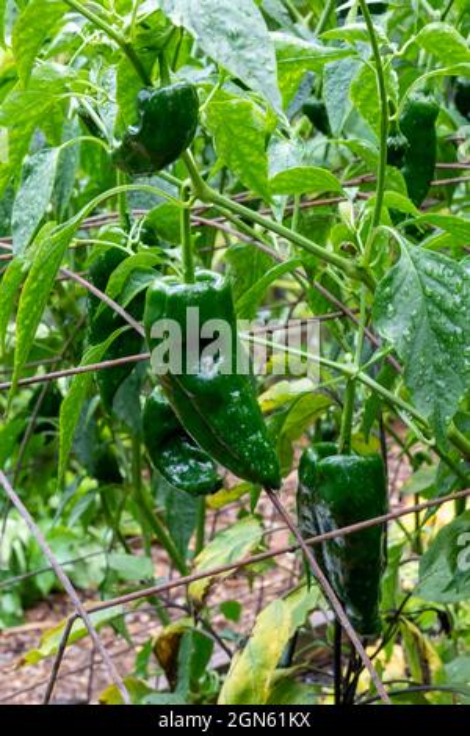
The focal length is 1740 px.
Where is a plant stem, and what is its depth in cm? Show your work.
Location: (285, 234)
Edge pixels: (207, 191), (364, 276)
Apparent size = sqrt((364 - 207)**2 + (276 - 191)**2) = 179 px
True size ~ 9.1 cm
Depth = focal length * true size / apparent size = 1740 * 9.1 / 179 = 88.5 cm
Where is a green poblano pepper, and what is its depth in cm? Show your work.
Location: (212, 378)
Edge pixels: (173, 277), (254, 483)
Apparent size = sqrt((254 - 173)**2 + (483 - 277)**2) = 221 px
True size ~ 11.3 cm
Depth = focal length * true size / apparent size = 1740 * 11.3 / 221 = 89.0 cm
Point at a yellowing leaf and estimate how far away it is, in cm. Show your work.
Location: (265, 649)
Edge pixels: (232, 703), (304, 588)
Apparent size = sqrt((304 - 232)**2 + (703 - 588)**2) = 136 px
True size ~ 8.9 cm
Depth = focal length * true size / apparent size = 1740 * 8.9 / 136 = 113.9 cm
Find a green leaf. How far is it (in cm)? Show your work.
Location: (38, 290)
Edge pixels: (10, 396), (57, 229)
Apparent size = sqrt((57 - 10)**2 + (396 - 229)**2) = 173 px
True size ~ 8.5 cm
Depth = focal length * true size / apparent size = 1740 * 8.5 / 173 = 85.5 cm
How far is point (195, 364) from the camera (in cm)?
88.1
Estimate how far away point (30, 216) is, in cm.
87.3
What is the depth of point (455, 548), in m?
1.00
